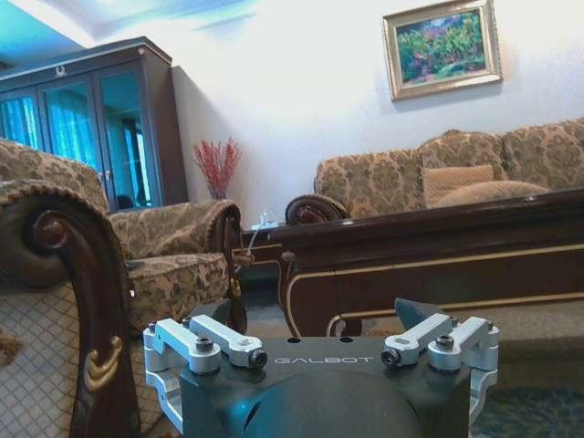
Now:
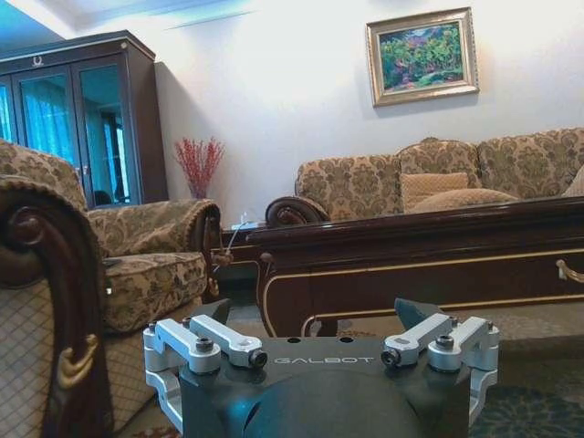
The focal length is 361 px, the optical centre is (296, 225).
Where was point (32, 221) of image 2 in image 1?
[55, 224]
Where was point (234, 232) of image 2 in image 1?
[255, 232]
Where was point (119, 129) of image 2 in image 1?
[139, 134]
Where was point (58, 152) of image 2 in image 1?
[82, 158]
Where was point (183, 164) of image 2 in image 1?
[202, 166]
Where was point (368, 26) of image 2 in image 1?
[384, 18]
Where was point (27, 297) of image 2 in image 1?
[53, 300]
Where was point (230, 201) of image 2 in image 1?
[249, 201]
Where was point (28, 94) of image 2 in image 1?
[53, 103]
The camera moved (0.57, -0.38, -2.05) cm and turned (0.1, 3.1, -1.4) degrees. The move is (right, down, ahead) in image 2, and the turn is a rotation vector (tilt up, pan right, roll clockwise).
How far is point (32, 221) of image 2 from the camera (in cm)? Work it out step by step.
Same point in image 1: (55, 224)
Lens distortion: small
Corrected for the turn = (55, 224) rotated by (-0.1, -3.1, 1.4) degrees = (26, 218)
Disparity in x = 26 − 32 = -6 px, too small to triangulate
Depth by eye ≈ 69.9 cm
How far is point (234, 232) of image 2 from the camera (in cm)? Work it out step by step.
Same point in image 1: (255, 232)
Lens distortion: small
Corrected for the turn = (255, 232) rotated by (-0.1, -3.1, 1.4) degrees = (235, 231)
Disparity in x = 235 − 234 = 1 px, too small to triangulate
Depth by eye ≈ 217.0 cm
